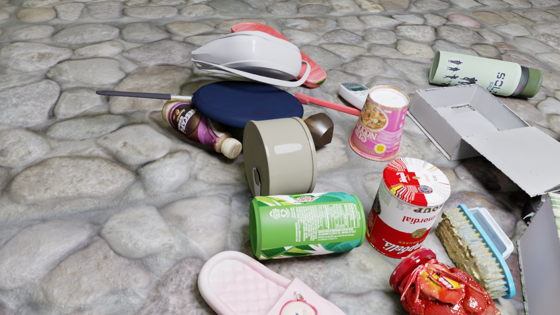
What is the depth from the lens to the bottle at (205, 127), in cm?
70.3
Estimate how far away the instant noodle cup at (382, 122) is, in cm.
72.1
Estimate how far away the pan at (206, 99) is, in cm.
70.4
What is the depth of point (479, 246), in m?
0.525
